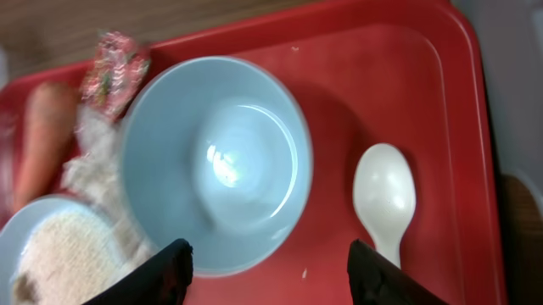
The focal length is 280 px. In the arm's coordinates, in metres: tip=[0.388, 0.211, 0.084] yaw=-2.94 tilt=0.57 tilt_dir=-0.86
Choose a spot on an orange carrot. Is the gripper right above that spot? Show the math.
Orange carrot: at (53, 100)
Going straight down, the gripper lands at: (309, 214)
Error right in the image ~ -0.197 m
Error up in the image ~ 0.082 m
Image right, in the arm's axes = (cos(yaw), sin(yaw)) = (cos(-2.94), sin(-2.94)) = (-0.980, -0.200)
Image up, in the arm's axes = (-sin(yaw), cos(yaw)) = (0.200, -0.980)
Move = error right * image right + error up * image up = -0.197 * (-0.980, -0.200) + 0.082 * (0.200, -0.980) = (0.209, -0.041) m
Goal = tip + move = (0.388, 0.211) + (0.209, -0.041) = (0.597, 0.170) m
Distance to move = sqrt(0.209**2 + (-0.041)**2) = 0.213 m
Lined up (within 0.02 m)? 0.213 >= 0.02, so no
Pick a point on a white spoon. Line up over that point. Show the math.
White spoon: at (383, 187)
Going straight down, the gripper lands at: (309, 214)
Error right in the image ~ 0.044 m
Error up in the image ~ 0.019 m
Image right, in the arm's axes = (cos(yaw), sin(yaw)) = (cos(-2.94), sin(-2.94)) = (-0.980, -0.200)
Image up, in the arm's axes = (-sin(yaw), cos(yaw)) = (0.200, -0.980)
Move = error right * image right + error up * image up = 0.044 * (-0.980, -0.200) + 0.019 * (0.200, -0.980) = (-0.039, -0.027) m
Goal = tip + move = (0.388, 0.211) + (-0.039, -0.027) = (0.349, 0.184) m
Distance to move = sqrt((-0.039)**2 + (-0.027)**2) = 0.047 m
Already lined up (within 0.02 m)? 0.047 >= 0.02, so no
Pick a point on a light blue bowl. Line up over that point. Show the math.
Light blue bowl: at (217, 153)
Going straight down, the gripper lands at: (309, 214)
Error right in the image ~ -0.065 m
Error up in the image ~ 0.040 m
Image right, in the arm's axes = (cos(yaw), sin(yaw)) = (cos(-2.94), sin(-2.94)) = (-0.980, -0.200)
Image up, in the arm's axes = (-sin(yaw), cos(yaw)) = (0.200, -0.980)
Move = error right * image right + error up * image up = -0.065 * (-0.980, -0.200) + 0.040 * (0.200, -0.980) = (0.072, -0.026) m
Goal = tip + move = (0.388, 0.211) + (0.072, -0.026) = (0.460, 0.185) m
Distance to move = sqrt(0.072**2 + (-0.026)**2) = 0.077 m
Already lined up (within 0.02 m)? 0.077 >= 0.02, so no
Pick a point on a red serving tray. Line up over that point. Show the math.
Red serving tray: at (374, 59)
Going straight down, the gripper lands at: (309, 214)
Error right in the image ~ 0.040 m
Error up in the image ~ 0.097 m
Image right, in the arm's axes = (cos(yaw), sin(yaw)) = (cos(-2.94), sin(-2.94)) = (-0.980, -0.200)
Image up, in the arm's axes = (-sin(yaw), cos(yaw)) = (0.200, -0.980)
Move = error right * image right + error up * image up = 0.040 * (-0.980, -0.200) + 0.097 * (0.200, -0.980) = (-0.020, -0.103) m
Goal = tip + move = (0.388, 0.211) + (-0.020, -0.103) = (0.368, 0.108) m
Distance to move = sqrt((-0.020)**2 + (-0.103)**2) = 0.105 m
Already lined up (within 0.02 m)? 0.105 >= 0.02, so no
